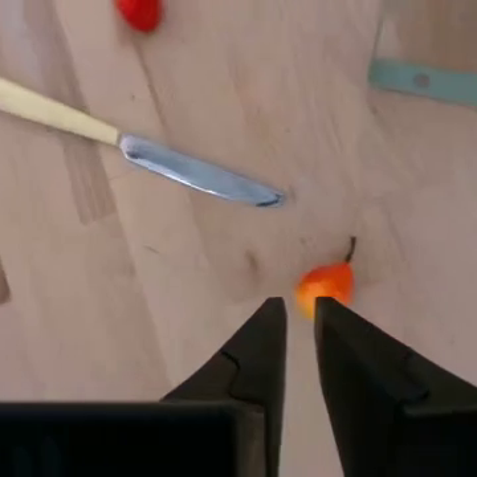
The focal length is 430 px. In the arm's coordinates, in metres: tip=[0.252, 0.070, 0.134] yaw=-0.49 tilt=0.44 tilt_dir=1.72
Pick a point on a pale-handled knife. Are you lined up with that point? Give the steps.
Pale-handled knife: pixel (8, 97)
Going straight down, the gripper lands at: (337, 274)
Gap right in the picture ≈ -0.202 m
Gap up in the picture ≈ 0.105 m
Picture right, in the arm's axes = (cos(yaw), sin(yaw)) = (cos(-0.49), sin(-0.49)) = (0.882, -0.471)
Picture up, in the arm's axes = (-sin(yaw), cos(yaw)) = (0.471, 0.882)
Move = gap right × picture right + gap up × picture up = -0.202 × (0.882, -0.471) + 0.105 × (0.471, 0.882) = (-0.129, 0.188) m
New position = tip + move = (0.252, 0.070) + (-0.129, 0.188) = (0.123, 0.258) m
Distance to move = √((-0.129)² + 0.188²) = 0.228 m
Lined up (within 0.02 m)? 0.228 ≥ 0.02, so no
